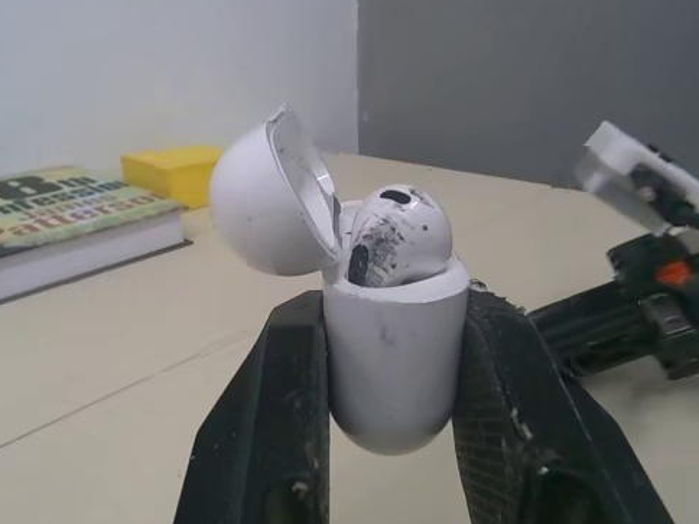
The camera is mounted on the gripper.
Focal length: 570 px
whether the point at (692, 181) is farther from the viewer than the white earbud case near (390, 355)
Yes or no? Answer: Yes
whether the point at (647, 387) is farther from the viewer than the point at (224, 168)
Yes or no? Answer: Yes
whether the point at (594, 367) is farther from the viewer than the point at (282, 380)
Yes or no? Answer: Yes
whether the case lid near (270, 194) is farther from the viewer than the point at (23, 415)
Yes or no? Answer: No
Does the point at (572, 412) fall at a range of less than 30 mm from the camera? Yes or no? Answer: No
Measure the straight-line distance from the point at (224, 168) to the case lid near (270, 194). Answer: Around 9 mm
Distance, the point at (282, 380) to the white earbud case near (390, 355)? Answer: Around 15 mm
